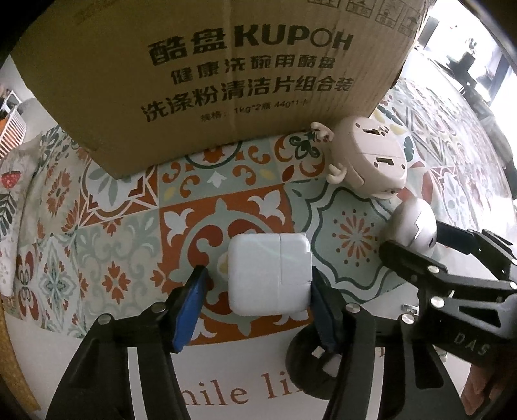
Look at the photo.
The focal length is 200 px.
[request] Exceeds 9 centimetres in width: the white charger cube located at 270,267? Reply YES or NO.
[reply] NO
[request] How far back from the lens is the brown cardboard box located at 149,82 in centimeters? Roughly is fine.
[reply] 7 centimetres
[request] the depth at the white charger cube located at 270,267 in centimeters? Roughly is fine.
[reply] 10 centimetres
